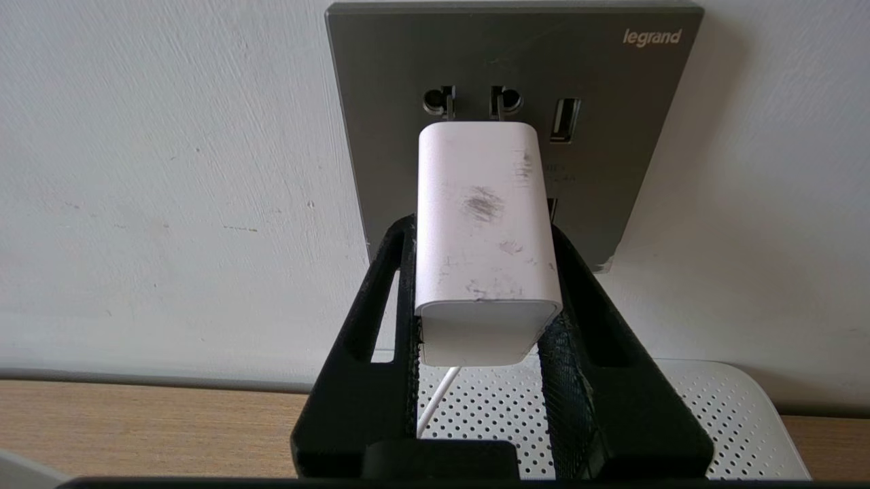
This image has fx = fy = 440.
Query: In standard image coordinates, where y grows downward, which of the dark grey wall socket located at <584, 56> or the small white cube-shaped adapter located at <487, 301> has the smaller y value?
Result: The dark grey wall socket
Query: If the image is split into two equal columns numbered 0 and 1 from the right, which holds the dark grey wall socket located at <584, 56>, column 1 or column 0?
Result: Column 0
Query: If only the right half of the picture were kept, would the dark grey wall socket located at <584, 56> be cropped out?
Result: No
